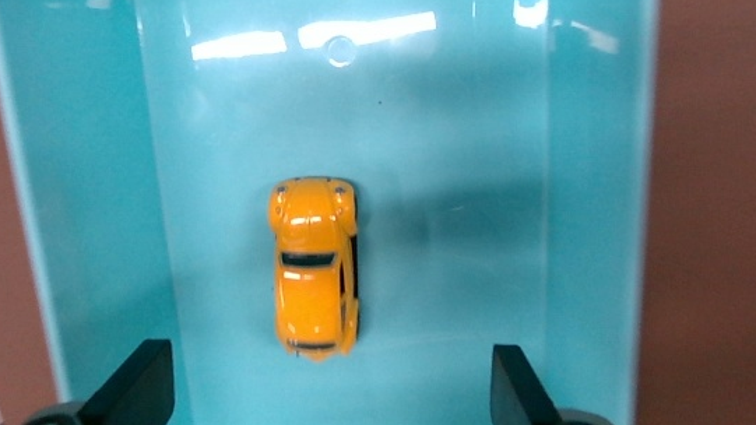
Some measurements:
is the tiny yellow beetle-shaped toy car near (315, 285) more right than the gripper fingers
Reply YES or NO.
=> NO.
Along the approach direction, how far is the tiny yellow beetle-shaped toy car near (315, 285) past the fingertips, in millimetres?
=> Approximately 114 millimetres.
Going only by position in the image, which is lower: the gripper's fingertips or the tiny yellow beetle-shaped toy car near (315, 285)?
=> The gripper's fingertips.
